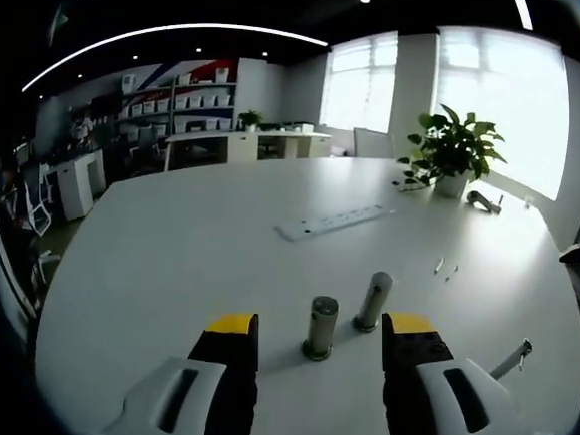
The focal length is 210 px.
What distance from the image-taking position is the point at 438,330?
16.5 centimetres

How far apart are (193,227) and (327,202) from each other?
29.3cm

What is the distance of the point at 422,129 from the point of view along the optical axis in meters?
2.056

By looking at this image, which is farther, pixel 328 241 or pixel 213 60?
pixel 213 60

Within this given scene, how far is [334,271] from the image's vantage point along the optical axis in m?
0.266

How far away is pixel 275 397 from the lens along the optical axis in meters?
0.120

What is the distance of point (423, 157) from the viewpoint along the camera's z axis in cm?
66.9

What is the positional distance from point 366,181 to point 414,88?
2.387m

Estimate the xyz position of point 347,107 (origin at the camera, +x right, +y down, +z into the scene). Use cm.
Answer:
(96.6, -196.9, 330.8)

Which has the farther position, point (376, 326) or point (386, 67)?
point (386, 67)

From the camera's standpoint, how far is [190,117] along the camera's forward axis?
165.03 inches

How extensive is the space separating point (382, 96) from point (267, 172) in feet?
9.649

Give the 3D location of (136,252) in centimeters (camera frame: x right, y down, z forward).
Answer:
(-24.7, 5.2, 26.9)

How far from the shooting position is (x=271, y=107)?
4882mm

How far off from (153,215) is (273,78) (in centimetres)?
548.5

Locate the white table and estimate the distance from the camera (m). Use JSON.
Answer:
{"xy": [182, 249], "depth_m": 0.290}

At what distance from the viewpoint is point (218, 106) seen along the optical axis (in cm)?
427.5

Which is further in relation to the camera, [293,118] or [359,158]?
[293,118]

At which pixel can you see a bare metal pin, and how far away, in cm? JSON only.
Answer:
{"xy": [322, 330], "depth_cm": 13.6}
